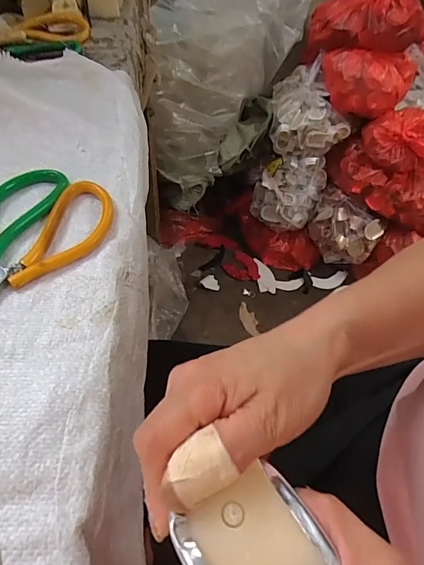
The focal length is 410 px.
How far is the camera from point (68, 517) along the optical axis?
21.5 cm

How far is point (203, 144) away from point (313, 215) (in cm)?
36.2

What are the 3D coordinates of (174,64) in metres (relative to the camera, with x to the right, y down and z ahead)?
(-0.082, -0.474, 0.880)

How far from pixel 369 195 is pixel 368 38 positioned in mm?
363

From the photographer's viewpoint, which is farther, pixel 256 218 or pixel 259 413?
pixel 256 218

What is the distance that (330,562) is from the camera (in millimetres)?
158

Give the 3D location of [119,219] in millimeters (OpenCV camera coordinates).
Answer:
(-76, -52, 338)

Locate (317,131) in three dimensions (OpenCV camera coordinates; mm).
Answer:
(264, -379, 1010)

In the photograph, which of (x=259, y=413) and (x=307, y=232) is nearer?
(x=259, y=413)

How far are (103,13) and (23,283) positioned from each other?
0.431 meters

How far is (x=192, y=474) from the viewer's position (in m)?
0.156

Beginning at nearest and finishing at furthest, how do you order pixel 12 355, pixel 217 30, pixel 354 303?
pixel 354 303 < pixel 12 355 < pixel 217 30

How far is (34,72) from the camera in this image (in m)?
0.433

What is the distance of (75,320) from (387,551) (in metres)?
0.218

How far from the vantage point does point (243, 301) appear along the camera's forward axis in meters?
1.134

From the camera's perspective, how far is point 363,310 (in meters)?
0.226

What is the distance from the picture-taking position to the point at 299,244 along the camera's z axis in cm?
116.5

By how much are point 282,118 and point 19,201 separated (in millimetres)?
843

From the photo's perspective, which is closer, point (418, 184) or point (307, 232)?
point (418, 184)

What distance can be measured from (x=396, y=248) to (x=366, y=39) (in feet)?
1.708

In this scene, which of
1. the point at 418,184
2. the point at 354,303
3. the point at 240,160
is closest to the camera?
the point at 354,303

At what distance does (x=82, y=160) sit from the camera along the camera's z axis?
37.4cm

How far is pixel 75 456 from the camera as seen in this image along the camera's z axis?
231mm
